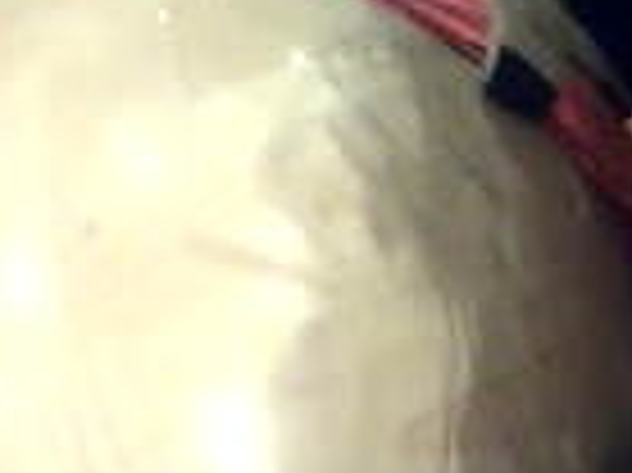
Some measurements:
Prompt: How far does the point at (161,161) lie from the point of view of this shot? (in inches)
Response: Around 3.5in.

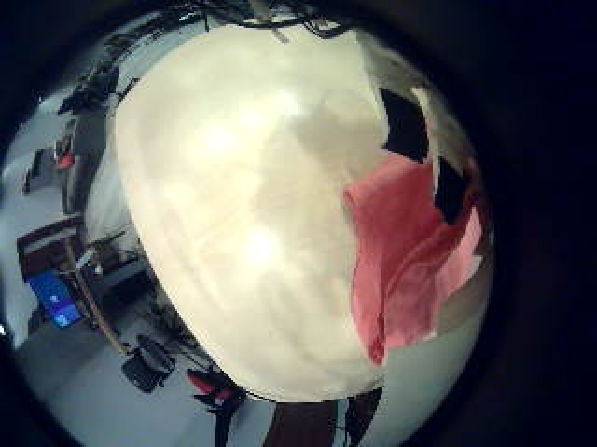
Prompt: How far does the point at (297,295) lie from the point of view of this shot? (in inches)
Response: Around 4.7in.

